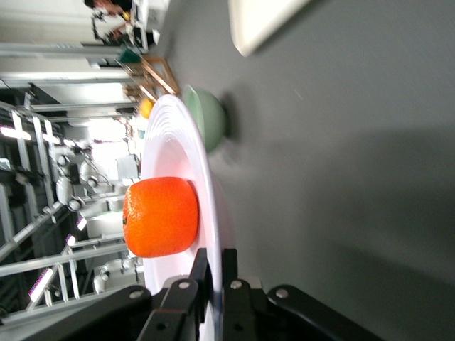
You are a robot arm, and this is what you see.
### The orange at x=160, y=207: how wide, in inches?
roughly 2.2 inches

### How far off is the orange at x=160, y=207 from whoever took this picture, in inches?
roughly 7.9 inches

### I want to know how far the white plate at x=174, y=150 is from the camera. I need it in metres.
roughly 0.237 metres

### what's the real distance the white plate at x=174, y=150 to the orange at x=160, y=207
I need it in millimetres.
roughly 57 millimetres

